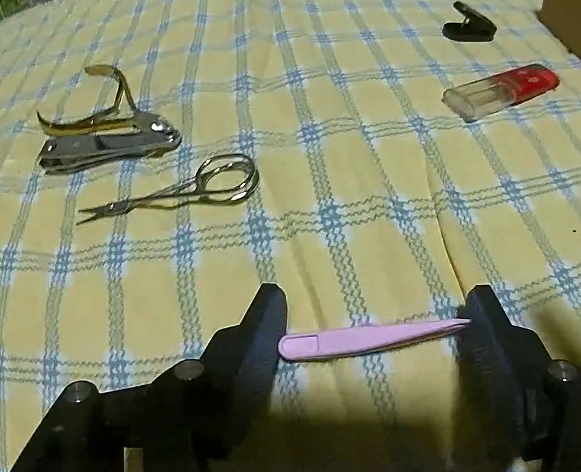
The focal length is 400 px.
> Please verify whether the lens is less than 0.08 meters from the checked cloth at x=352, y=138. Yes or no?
no
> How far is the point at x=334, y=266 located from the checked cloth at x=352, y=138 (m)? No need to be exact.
The distance is about 0.06 meters.
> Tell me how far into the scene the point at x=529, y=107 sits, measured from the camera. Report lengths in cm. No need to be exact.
Depth: 18 centimeters.
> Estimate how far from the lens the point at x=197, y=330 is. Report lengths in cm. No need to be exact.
It's 13 centimeters away.
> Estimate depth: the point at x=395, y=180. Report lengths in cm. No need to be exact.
16 centimeters.
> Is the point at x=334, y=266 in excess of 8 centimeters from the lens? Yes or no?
yes
